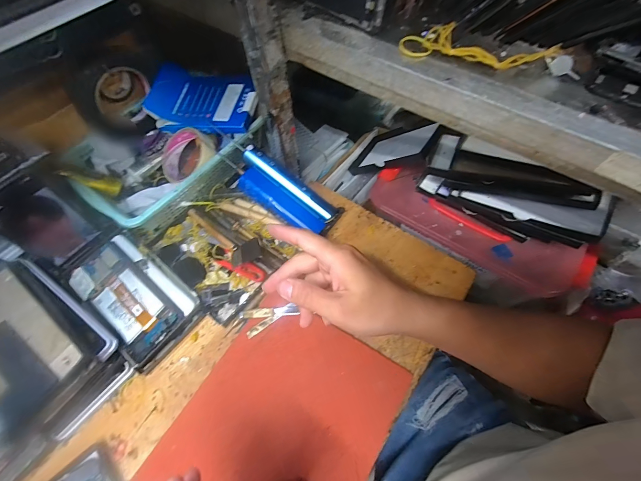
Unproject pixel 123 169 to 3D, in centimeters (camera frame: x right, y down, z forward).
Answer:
(-30.0, -10.7, 48.2)

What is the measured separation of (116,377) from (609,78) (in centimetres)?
56.5

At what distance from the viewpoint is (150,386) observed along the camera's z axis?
378 millimetres

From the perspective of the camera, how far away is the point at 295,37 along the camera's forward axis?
1.057 feet

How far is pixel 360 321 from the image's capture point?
10.82 inches

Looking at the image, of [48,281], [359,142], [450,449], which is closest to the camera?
[48,281]

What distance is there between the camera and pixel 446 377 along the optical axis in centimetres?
51.6

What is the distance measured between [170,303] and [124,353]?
0.238 feet

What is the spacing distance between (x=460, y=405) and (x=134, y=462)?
43.6cm

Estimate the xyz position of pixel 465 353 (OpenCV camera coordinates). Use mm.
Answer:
(148, 115, 323)

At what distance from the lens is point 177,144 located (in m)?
0.491

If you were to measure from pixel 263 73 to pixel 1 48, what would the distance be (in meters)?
0.250

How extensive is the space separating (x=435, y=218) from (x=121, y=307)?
45.8cm

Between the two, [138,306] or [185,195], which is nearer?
[138,306]

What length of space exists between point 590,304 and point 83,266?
75.8 centimetres

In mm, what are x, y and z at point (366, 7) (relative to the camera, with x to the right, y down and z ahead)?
(42, -211, 288)

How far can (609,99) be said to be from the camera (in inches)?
9.57

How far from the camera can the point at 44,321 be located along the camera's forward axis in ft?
1.094

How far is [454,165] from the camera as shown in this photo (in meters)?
0.478

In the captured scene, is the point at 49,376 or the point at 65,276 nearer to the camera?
the point at 49,376

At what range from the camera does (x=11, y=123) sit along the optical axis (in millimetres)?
390

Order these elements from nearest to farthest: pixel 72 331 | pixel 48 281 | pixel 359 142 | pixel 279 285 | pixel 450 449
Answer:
1. pixel 279 285
2. pixel 72 331
3. pixel 48 281
4. pixel 450 449
5. pixel 359 142

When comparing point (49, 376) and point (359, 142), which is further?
point (359, 142)
